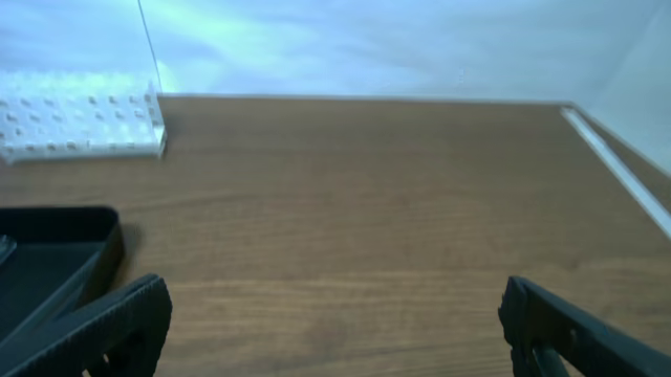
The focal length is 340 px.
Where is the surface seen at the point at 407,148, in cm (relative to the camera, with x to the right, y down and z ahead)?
(10.7, -6.6, 51.1)

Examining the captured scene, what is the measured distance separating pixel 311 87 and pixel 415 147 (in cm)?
21.8

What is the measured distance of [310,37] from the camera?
1.794 feet

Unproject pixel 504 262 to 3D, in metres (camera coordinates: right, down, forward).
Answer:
(0.178, 0.074, 0.358)

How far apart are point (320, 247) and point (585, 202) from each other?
36.1cm

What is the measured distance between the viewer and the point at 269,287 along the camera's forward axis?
0.312 metres

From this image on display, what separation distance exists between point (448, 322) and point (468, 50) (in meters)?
0.480

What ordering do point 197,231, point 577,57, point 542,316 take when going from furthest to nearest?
point 577,57, point 197,231, point 542,316

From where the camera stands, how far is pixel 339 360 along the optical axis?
10.51 inches

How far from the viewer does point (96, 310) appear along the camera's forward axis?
7.4 cm

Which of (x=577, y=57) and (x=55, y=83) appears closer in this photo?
(x=55, y=83)

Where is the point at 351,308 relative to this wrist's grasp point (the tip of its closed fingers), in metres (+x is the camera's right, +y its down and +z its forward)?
(0.014, 0.074, 0.205)

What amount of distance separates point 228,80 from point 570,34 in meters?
0.597

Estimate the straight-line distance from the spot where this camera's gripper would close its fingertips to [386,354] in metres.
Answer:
0.207

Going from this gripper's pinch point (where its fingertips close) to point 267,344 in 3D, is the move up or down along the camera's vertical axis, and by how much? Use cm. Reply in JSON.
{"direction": "down", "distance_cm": 9.2}

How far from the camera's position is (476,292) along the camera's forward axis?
32.7cm

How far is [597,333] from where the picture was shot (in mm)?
64

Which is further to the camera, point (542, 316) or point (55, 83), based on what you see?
point (55, 83)

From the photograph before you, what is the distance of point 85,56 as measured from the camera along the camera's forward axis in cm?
52.0

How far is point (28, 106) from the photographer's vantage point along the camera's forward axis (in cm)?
38.1

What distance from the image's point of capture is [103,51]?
1.703 ft

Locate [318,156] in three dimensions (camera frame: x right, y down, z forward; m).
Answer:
(-0.024, -0.050, 0.476)

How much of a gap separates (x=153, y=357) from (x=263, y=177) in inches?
13.84

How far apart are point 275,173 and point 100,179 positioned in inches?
8.10

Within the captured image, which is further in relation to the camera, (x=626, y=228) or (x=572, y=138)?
(x=572, y=138)

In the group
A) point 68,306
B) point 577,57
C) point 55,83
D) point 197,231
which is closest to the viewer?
point 68,306

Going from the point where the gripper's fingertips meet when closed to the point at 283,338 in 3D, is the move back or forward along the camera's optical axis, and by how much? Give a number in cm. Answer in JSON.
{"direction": "forward", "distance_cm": 18.0}
